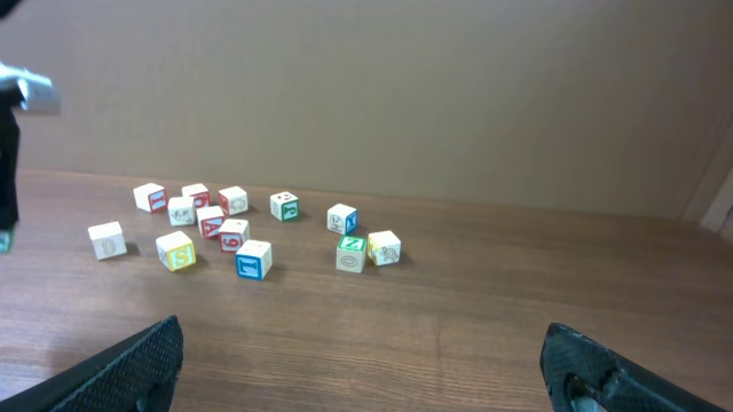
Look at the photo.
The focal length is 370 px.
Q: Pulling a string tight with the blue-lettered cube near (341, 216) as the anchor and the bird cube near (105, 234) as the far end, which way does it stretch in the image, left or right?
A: left
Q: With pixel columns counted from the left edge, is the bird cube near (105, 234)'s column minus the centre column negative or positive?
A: negative
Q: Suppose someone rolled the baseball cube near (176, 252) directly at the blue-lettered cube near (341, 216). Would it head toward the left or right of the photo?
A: right
